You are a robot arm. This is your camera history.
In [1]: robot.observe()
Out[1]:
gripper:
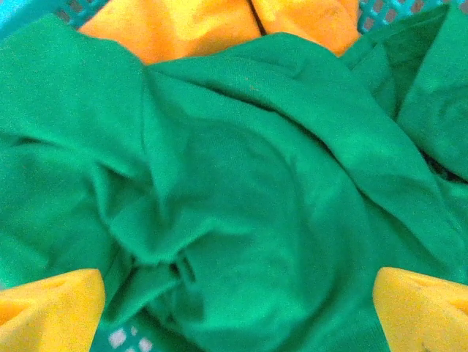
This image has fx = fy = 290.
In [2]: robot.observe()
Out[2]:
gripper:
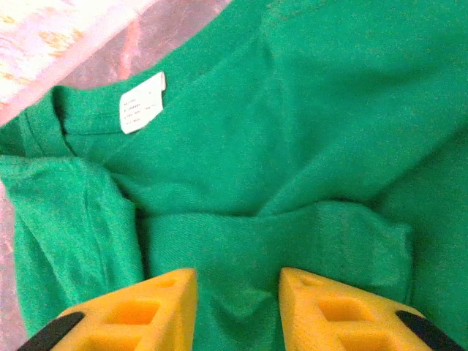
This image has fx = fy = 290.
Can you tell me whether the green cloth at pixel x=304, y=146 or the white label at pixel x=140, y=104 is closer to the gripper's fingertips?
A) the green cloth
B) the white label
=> A)
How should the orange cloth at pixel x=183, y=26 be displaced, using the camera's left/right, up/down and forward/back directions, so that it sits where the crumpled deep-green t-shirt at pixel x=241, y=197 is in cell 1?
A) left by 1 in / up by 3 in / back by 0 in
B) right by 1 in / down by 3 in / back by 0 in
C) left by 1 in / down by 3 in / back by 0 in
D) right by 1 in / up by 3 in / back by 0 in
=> B)
